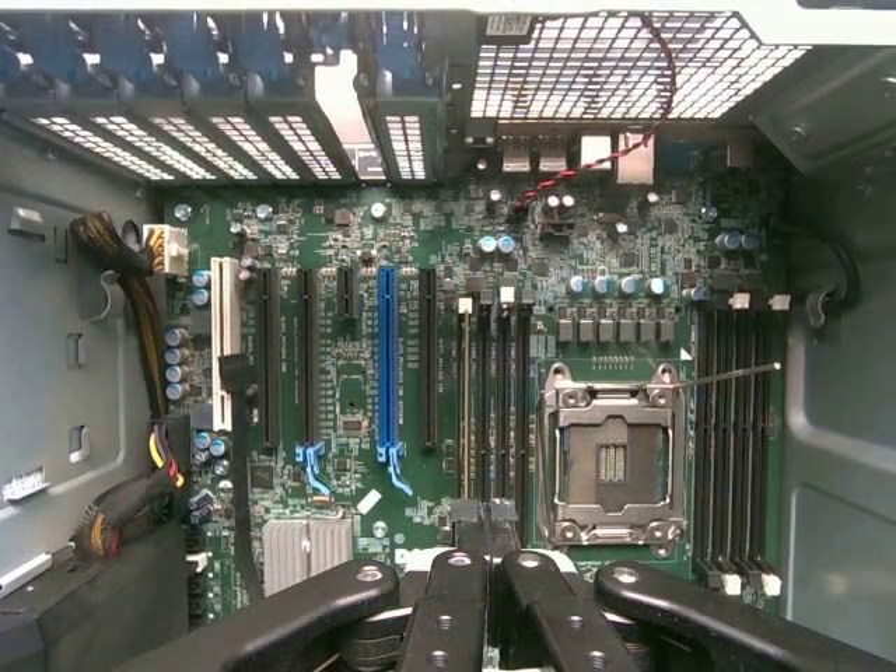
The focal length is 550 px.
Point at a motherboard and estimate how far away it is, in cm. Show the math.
Position in the image: (462, 342)
Edge pixels: (169, 387), (774, 373)
Apparent size = sqrt((774 - 169)**2 + (387 - 373)**2) = 605 px
True size ~ 31.5 cm
Distance from the camera = focal length * true size / apparent size = 550 * 31.5 / 605 = 28.6 cm
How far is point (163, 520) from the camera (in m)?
0.261
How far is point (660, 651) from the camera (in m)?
0.096
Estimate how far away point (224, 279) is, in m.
0.272
